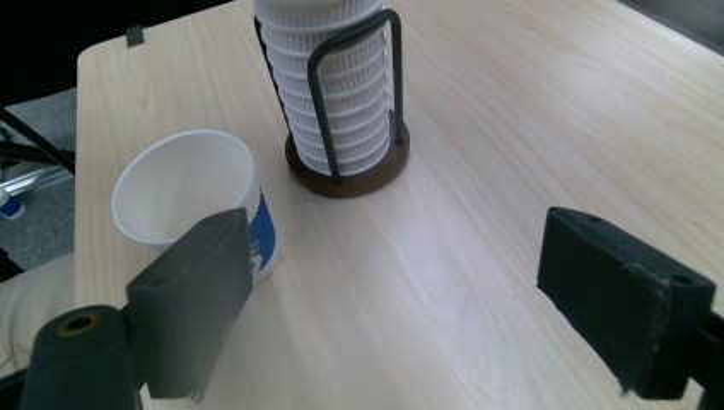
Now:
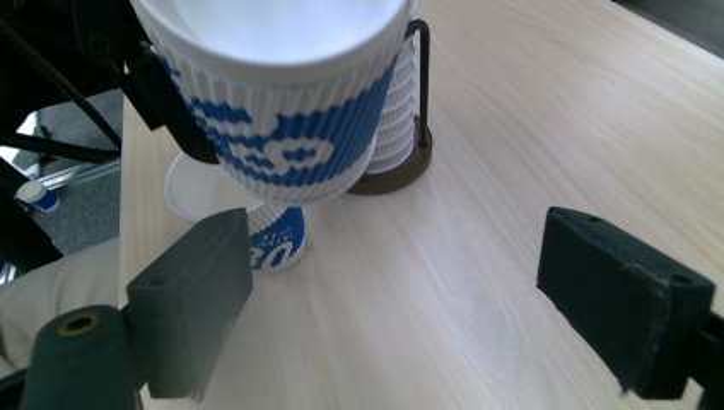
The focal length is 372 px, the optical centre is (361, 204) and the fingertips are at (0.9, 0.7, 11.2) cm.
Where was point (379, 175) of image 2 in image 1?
[354, 176]
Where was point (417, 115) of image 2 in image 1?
[392, 110]
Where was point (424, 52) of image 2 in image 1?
[396, 42]
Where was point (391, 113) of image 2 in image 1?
[364, 111]
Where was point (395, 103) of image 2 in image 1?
[367, 100]
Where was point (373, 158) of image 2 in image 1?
[346, 159]
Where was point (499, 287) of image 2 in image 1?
[483, 293]
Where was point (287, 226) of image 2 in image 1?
[255, 239]
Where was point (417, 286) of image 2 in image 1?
[397, 294]
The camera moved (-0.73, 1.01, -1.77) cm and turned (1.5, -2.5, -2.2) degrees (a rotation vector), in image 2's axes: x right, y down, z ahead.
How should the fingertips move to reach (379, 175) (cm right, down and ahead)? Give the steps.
Match in image 1: (354, 176)
Lens distortion: small
Corrected for the turn = (354, 176) rotated by (-1.5, 2.5, 2.2) degrees = (371, 186)
Shift in y = 186 - 175 = 11 px
Pixels from centre = 186 - 204 = -18 px
Depth = (focal length * move down - pixels from centre * move ahead) / shift = (372 * 1.01 - (-18) * (-1.77)) / 11 = (375.72 - 31.86) / 11 = 343.86 / 11 = 31.3 cm
Right of the camera = (x - centre x) * depth / focal length = (379 - 361) * 31.3 / 372 = 1.5 cm
Down from the camera = (y - centre y) * depth / focal length = (175 - 204) * 31.3 / 372 = -2.4 cm
From the fingertips = (right, down, depth) - fingertips = (1.5, -2.4, 31.3) - (0.9, 0.7, 11.2) = (0.6, -3.1, 20.1) cm
Between the fingers? no
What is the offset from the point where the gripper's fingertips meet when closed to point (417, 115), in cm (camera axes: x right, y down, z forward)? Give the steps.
Match in image 1: (392, 110)
Lens distortion: small
Corrected for the turn = (392, 110) rotated by (-1.5, 2.5, 2.2) degrees = (412, 121)
Shift in y = 121 - 115 = 6 px, too small to triangulate
Depth by eye ≈ 34.3 cm
Right of the camera = (x - centre x) * depth / focal length = (417 - 361) * 34.3 / 372 = 5.2 cm
Down from the camera = (y - centre y) * depth / focal length = (115 - 204) * 34.3 / 372 = -8.2 cm
From the fingertips = (right, down, depth) - fingertips = (5.2, -8.2, 34.3) - (0.9, 0.7, 11.2) = (4.3, -8.9, 23.1) cm
Between the fingers? no
